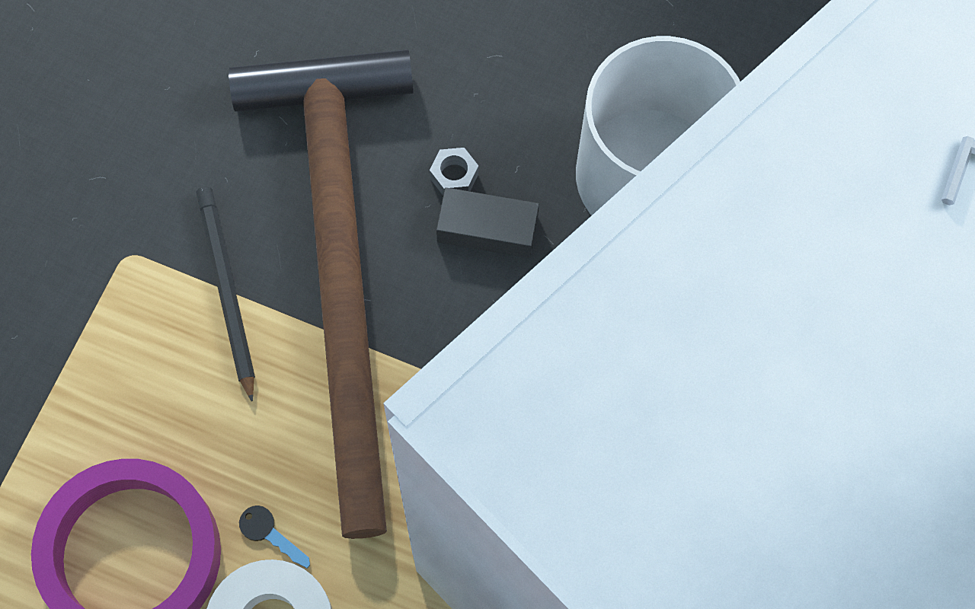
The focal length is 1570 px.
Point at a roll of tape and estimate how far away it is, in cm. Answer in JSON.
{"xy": [104, 485], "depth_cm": 87.4}
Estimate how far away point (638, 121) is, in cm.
97.3
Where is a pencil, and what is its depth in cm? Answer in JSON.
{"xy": [226, 289], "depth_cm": 92.5}
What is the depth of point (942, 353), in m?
0.589
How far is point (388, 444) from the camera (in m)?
0.905
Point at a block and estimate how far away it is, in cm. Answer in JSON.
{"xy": [487, 222], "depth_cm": 93.1}
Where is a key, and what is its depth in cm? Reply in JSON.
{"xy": [266, 531], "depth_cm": 88.3}
